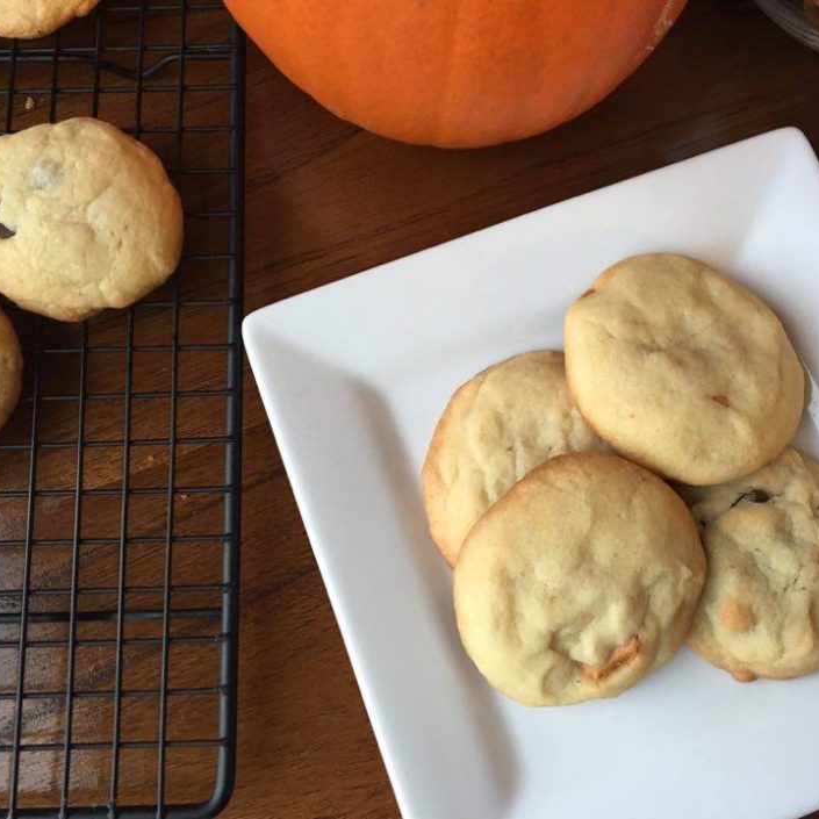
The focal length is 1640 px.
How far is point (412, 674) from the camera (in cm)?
46.7
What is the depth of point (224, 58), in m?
0.528
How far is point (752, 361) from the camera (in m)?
0.464
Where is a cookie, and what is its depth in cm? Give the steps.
Location: (577, 580)
Edges: (487, 677), (668, 487)
Size in pixels = sqrt((668 - 487)^2 + (677 - 487)^2) = 262 px
Physical size ≈ 7.1 cm
Depth = focal length * physical size / size in pixels = 1640 * 7.1 / 262 = 44.4 cm
